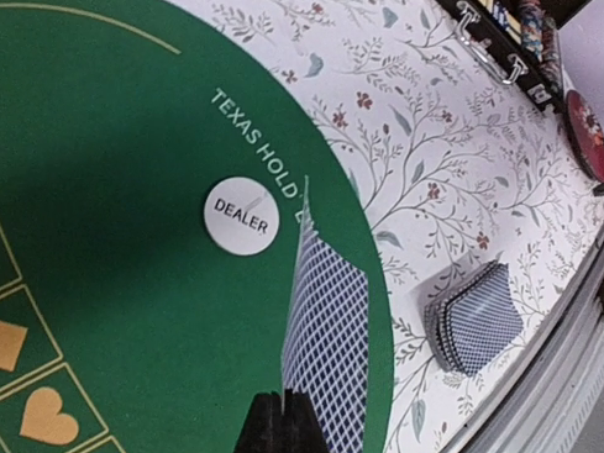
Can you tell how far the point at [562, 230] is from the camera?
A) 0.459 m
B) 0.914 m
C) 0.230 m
A) 0.459 m
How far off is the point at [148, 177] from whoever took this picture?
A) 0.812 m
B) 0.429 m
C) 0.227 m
C) 0.227 m
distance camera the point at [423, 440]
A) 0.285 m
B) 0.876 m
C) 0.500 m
A) 0.285 m
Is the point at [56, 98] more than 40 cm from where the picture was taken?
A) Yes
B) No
B) No
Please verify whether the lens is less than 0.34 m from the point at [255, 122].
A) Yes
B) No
A) Yes
